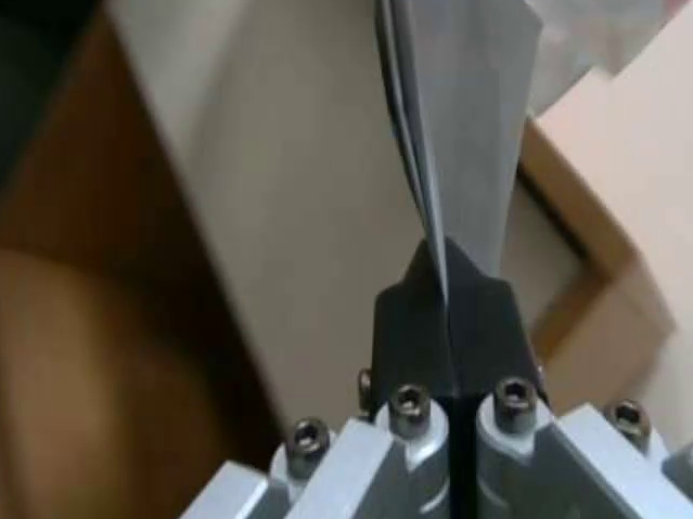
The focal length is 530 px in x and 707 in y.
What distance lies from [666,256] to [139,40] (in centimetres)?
45.4

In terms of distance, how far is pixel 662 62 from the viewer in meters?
0.470

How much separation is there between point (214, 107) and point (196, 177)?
32 millimetres

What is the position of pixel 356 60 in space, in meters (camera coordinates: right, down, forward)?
(0.005, -0.073, 0.253)

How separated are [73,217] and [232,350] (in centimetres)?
20.8

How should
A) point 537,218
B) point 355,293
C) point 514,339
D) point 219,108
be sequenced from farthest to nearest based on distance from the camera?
point 219,108 → point 355,293 → point 537,218 → point 514,339

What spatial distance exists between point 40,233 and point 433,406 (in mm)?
524

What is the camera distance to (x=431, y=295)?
0.121m

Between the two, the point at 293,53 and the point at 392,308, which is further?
the point at 293,53

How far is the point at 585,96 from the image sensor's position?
51.1cm

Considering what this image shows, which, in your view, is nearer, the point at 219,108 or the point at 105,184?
the point at 219,108

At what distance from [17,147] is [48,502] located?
1.100ft

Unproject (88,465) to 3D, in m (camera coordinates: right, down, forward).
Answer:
(-0.203, 0.122, 0.446)

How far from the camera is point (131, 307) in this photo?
1.899 ft

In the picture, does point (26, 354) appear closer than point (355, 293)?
No

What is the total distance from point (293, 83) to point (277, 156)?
0.097 feet

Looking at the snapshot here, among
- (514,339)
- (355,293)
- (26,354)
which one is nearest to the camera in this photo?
(514,339)

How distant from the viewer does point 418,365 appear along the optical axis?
105 millimetres

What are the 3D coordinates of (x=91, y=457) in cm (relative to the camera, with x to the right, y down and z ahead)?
(-20.3, 11.9, 45.1)

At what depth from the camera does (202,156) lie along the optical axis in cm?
31.6

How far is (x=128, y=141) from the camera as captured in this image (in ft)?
1.665

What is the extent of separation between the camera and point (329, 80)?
0.260 metres

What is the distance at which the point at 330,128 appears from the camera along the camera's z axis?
0.257m
